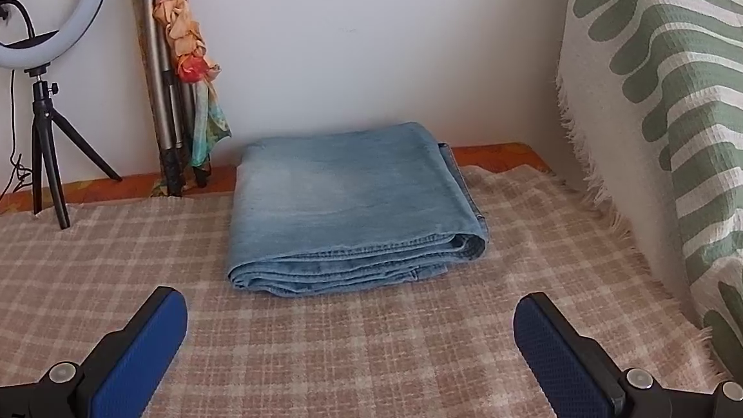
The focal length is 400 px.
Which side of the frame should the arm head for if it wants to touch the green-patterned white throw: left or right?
Right.
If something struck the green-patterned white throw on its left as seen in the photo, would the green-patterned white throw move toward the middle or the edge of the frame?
The edge.
